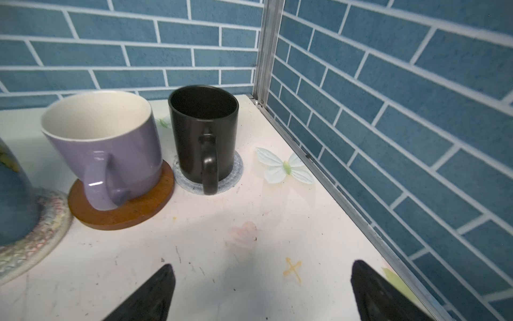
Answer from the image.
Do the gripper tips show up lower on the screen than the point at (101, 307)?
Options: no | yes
no
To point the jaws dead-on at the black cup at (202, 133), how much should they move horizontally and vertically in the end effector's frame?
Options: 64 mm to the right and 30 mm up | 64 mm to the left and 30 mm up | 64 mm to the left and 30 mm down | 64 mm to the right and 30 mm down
64 mm to the left and 30 mm up
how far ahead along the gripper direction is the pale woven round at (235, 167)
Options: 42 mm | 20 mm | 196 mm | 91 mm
196 mm
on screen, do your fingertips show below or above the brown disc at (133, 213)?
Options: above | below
below
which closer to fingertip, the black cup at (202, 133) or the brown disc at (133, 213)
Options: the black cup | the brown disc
the black cup
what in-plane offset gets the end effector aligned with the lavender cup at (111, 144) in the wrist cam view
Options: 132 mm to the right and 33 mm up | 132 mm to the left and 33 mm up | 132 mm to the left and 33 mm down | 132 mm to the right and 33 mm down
132 mm to the left and 33 mm up
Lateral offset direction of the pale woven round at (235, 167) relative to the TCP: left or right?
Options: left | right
left
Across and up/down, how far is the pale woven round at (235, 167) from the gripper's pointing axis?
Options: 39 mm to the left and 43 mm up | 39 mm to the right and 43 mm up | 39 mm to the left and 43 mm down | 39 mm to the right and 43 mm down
39 mm to the left and 43 mm down
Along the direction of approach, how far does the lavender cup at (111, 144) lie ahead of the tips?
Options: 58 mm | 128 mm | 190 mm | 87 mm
87 mm
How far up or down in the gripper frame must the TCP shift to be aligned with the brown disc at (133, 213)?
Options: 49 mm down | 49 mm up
49 mm down
